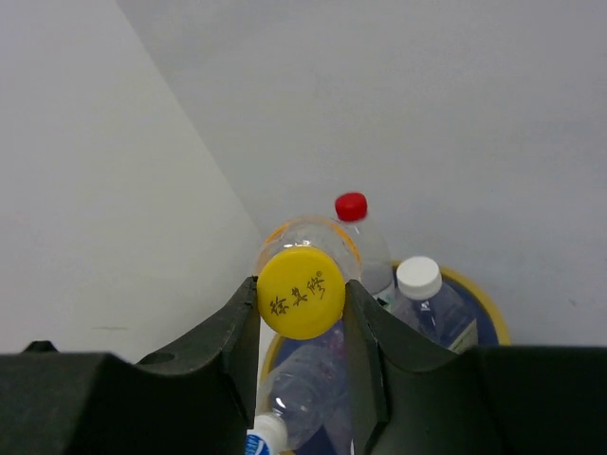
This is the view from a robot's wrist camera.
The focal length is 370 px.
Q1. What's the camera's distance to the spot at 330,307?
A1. 13.8 cm.

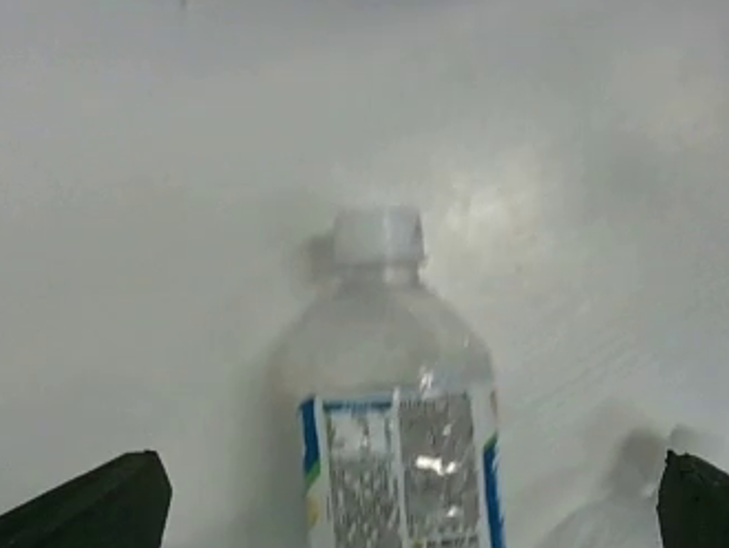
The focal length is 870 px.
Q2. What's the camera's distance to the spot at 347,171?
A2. 33.1 cm.

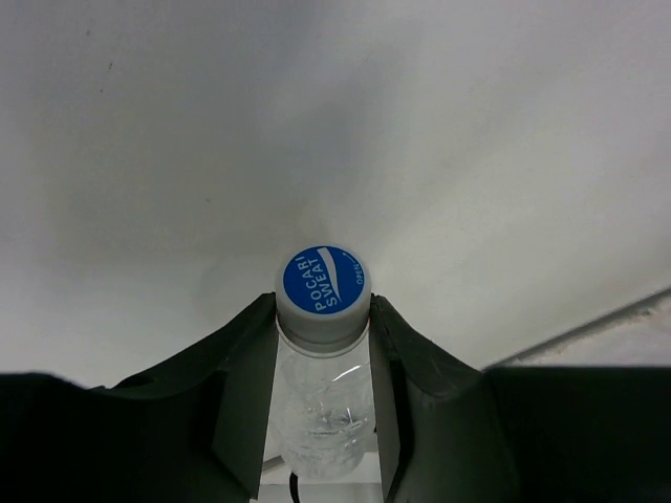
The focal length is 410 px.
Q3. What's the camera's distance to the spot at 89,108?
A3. 11.0 cm.

